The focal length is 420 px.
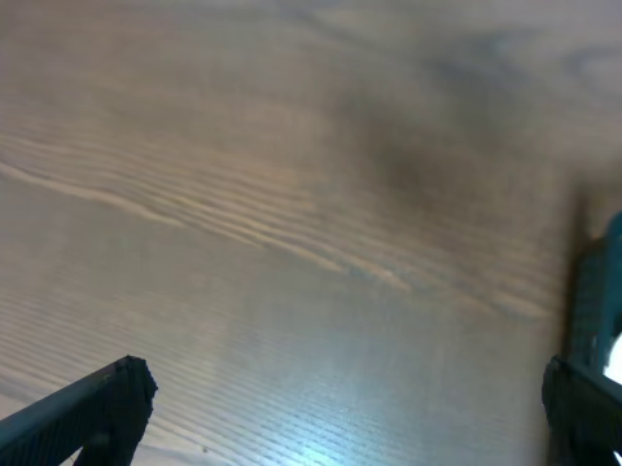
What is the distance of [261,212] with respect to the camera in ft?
1.30

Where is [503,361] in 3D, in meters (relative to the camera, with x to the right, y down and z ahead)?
(0.159, 0.106, 0.335)

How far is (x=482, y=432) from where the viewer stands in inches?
12.85

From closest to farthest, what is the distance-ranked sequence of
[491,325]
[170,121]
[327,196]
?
[491,325] → [327,196] → [170,121]

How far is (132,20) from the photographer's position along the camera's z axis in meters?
0.47

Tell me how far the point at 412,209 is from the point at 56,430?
336mm

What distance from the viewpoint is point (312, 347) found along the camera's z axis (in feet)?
1.19

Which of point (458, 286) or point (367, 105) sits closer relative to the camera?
point (458, 286)

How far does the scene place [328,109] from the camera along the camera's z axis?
1.339ft

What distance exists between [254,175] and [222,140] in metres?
0.05

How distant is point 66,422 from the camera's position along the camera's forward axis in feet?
0.24

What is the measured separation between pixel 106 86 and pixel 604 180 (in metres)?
0.50

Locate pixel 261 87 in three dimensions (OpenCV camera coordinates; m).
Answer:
(-0.049, -0.146, 0.425)

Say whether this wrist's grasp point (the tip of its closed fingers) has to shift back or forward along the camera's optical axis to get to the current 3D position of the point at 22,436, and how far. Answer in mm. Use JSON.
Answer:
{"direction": "back", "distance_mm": 31}

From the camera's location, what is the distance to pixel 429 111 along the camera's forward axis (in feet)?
1.28

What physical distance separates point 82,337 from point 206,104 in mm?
251

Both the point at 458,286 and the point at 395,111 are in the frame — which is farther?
the point at 395,111

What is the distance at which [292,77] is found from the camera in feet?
1.39

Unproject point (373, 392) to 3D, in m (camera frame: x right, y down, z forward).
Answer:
(0.053, 0.133, 0.347)

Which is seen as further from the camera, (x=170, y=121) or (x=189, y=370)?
(x=170, y=121)

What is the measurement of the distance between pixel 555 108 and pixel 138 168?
404mm

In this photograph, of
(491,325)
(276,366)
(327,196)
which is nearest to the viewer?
(491,325)

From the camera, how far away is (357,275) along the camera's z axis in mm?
370

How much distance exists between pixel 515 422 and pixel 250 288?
248 millimetres

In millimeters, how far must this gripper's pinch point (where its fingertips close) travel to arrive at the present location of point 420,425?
283

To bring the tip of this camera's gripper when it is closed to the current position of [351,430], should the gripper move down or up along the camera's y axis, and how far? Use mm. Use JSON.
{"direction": "down", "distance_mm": 129}

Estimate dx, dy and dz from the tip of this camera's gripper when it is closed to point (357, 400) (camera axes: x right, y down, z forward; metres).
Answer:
(0.032, 0.106, 0.253)
